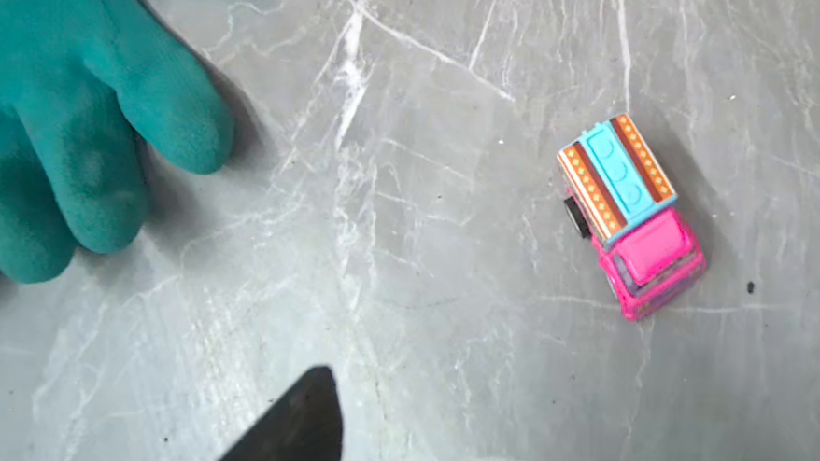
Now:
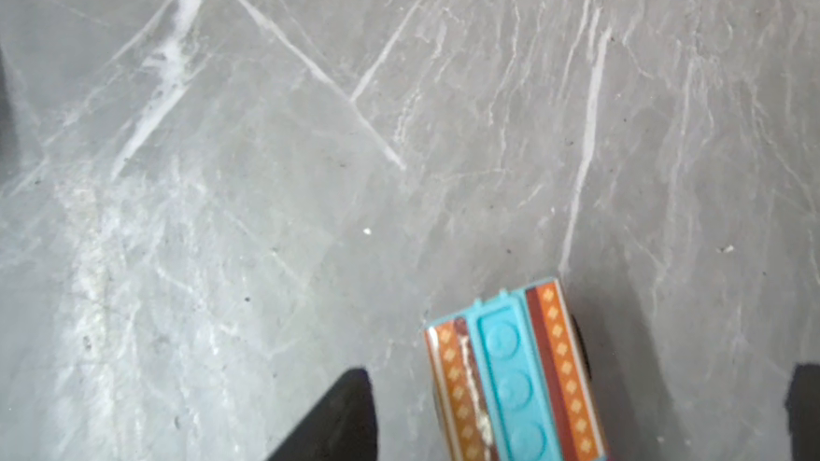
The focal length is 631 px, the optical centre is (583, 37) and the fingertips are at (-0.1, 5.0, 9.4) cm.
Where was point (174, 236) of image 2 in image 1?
[384, 173]
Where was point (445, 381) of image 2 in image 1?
[577, 175]
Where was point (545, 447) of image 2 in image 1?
[641, 194]
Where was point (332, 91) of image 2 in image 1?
[456, 67]
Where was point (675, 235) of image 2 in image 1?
[695, 98]
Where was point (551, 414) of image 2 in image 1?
[640, 177]
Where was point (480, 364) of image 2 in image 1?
[594, 162]
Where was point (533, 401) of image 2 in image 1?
[628, 173]
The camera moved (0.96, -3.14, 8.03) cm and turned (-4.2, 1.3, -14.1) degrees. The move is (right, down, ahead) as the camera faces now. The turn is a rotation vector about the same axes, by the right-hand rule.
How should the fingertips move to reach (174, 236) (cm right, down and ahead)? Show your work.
Same point in image 1: (384, 173)
Lens distortion: small
Corrected for the turn = (384, 173) rotated by (4.2, -1.3, 14.1) degrees = (349, 73)
Parallax in x = 349 − 174 = 175 px
Pixels from centre = 349 − 583 = -234 px
Depth = (focal length × move right − pixels from centre × move ahead) ÷ parallax = (631 × 0.96 − (-234) × 8.03) ÷ 175 = (605.76 − (-1879.02)) ÷ 175 = 2484.78 ÷ 175 = 14.2 cm
Right of the camera ≈ -9.2 cm
Down from the camera ≈ 4.2 cm
Offset = (right, down, depth) − fingertips = (-9.2, 4.2, 14.2) − (-0.1, 5.0, 9.4) = (-9.1, -0.8, 4.8) cm
Between the fingers? no
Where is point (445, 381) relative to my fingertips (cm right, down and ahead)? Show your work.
Same point in image 1: (577, 175)
Lens distortion: small
Corrected for the turn = (577, 175) rotated by (4.2, -1.3, 14.1) degrees = (536, 121)
Parallax in y = 121 − 381 = -260 px
Pixels from centre = 121 − 37 = 84 px
Depth = (focal length × move down − pixels from centre × move ahead) ÷ parallax = (631 × (-3.14) − 84 × 8.03) ÷ (-260) = (-1981.34 − 674.52) ÷ (-260) = -2655.86 ÷ (-260) = 10.2 cm
Right of the camera ≈ -2.2 cm
Down from the camera ≈ 5.2 cm
Offset = (right, down, depth) − fingertips = (-2.2, 5.2, 10.2) − (-0.1, 5.0, 9.4) = (-2.1, 0.2, 0.8) cm
Between the fingers? maybe
